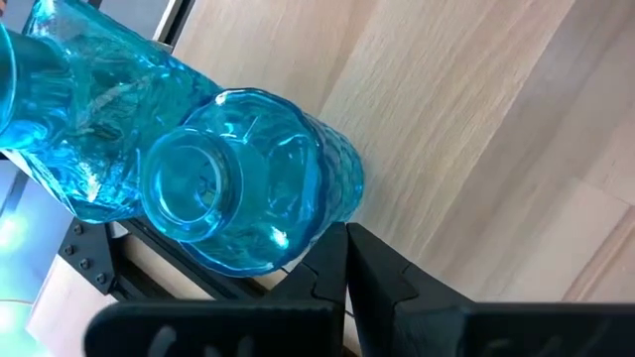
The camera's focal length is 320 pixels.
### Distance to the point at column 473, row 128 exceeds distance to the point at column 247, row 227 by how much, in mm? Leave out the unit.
60

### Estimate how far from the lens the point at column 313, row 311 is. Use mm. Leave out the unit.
34

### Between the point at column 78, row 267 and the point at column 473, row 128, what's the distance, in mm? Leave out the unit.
304

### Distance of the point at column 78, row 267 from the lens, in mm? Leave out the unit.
257

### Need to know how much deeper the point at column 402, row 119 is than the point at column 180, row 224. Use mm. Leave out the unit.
76

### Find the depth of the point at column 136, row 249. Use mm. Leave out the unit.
260

